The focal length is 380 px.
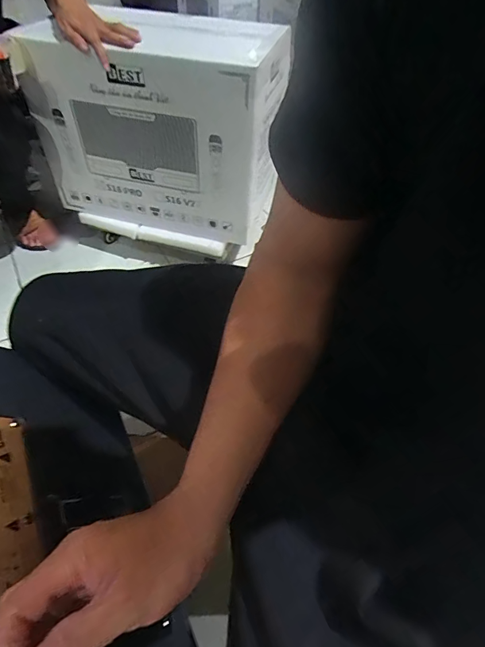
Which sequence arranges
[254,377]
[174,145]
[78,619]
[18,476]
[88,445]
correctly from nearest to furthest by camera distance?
[78,619] → [254,377] → [18,476] → [88,445] → [174,145]

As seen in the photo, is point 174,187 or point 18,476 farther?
point 174,187

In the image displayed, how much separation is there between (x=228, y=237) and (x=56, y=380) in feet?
2.234

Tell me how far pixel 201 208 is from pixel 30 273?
22.05 inches

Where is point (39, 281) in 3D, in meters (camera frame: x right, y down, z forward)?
(-0.248, -0.052, 0.463)

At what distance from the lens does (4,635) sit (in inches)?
7.82

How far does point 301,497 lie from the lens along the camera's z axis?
0.334m

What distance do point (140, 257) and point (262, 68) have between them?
595 mm

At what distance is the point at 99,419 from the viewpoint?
42.0cm

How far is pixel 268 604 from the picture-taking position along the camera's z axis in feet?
0.951

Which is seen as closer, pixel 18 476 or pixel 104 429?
pixel 18 476

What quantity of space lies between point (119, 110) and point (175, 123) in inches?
5.06

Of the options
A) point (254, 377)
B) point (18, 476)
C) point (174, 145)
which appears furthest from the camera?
point (174, 145)

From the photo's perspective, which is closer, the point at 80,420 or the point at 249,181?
the point at 80,420

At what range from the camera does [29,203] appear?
1.195 meters

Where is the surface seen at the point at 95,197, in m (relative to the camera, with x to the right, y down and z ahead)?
(-0.397, -0.338, 1.023)

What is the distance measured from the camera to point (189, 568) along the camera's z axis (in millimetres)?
226

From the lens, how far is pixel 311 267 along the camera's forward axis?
1.022ft

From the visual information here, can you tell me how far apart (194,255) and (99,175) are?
1.030ft

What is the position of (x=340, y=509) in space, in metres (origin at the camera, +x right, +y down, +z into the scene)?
(0.083, 0.158, 0.327)

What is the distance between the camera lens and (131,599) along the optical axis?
0.688ft

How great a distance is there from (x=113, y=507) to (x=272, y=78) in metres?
0.873

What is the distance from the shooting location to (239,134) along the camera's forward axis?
2.682 feet
